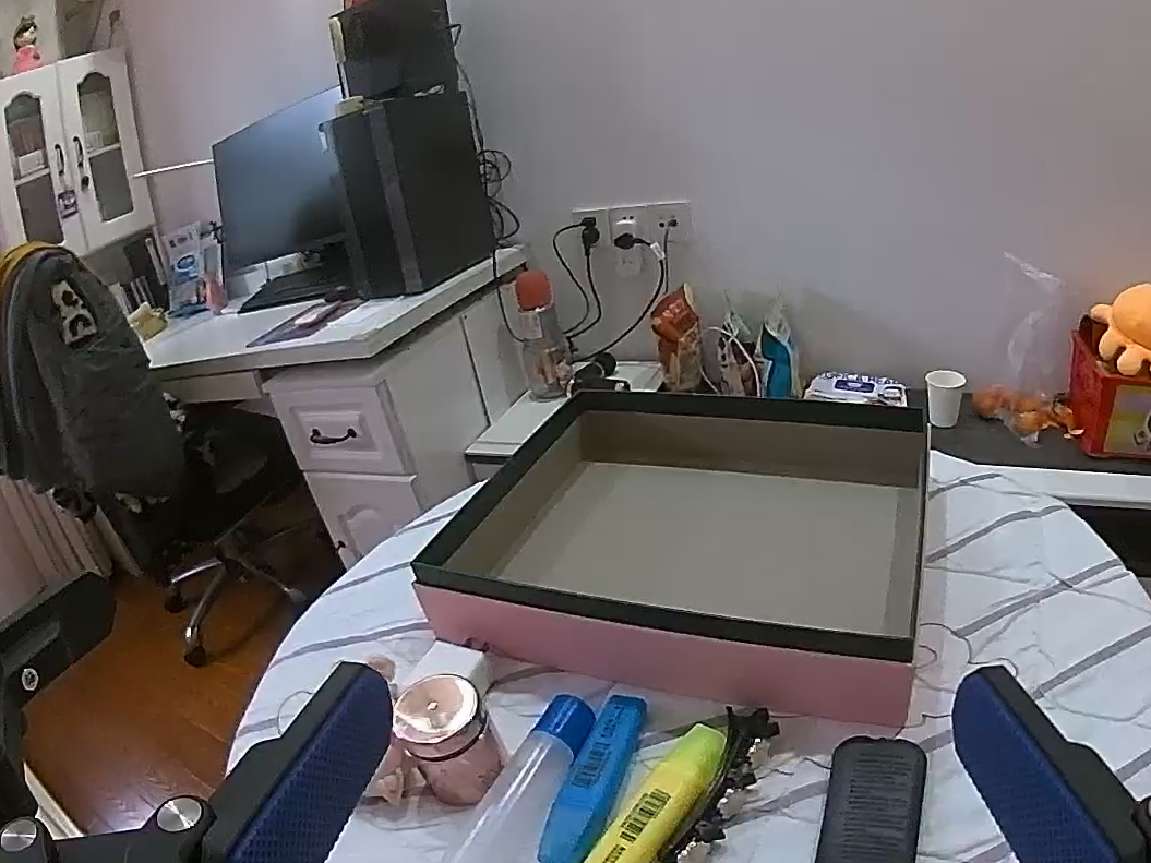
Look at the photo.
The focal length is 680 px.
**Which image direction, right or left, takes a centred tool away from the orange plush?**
left

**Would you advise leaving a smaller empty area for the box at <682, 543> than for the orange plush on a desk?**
no

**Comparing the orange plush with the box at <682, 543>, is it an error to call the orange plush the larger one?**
yes

